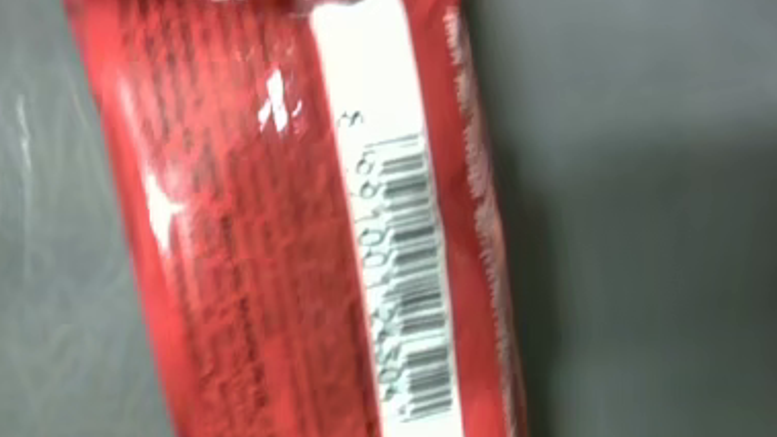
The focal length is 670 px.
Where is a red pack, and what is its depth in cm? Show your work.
Position in the image: (285, 95)
Edge pixels: (148, 317), (505, 268)
Size in the image = √((505 - 148)² + (317 - 268)²) = 360 px
True size ≈ 4.3 cm
Depth = focal length · true size / size in the image = 670 · 4.3 / 360 = 8.0 cm
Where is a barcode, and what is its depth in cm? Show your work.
Position in the image: (417, 394)
Edge pixels: (393, 140), (417, 420)
Size in the image = √((417 - 393)² + (420 - 140)²) = 281 px
True size ≈ 3.3 cm
Depth = focal length · true size / size in the image = 670 · 3.3 / 281 = 7.9 cm
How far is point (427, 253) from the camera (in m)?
0.078
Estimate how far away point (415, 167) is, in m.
0.076
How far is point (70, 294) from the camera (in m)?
0.092
